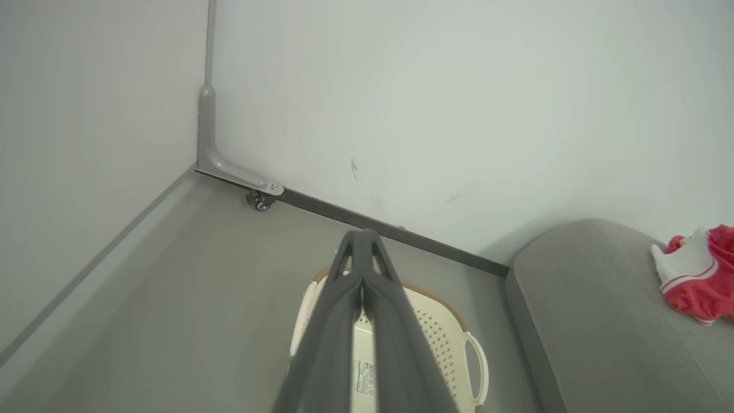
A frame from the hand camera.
Camera distance of the surface at <117, 220>? Roughly is fine. -> 419 mm
I want to know how far the surface at <219, 172> is from the surface at <363, 160>. Roughly is fine. -> 320 mm
How far is the surface at <649, 314> away from the surface at <182, 195>? Roughly is fine. -> 920 mm
Find the distance between the surface at <476, 308> and the surface at <540, 172>. Roughly is fine. -> 367 mm
How far from the camera would you say the surface at <649, 314> is? Roughly is fine. -> 434 mm
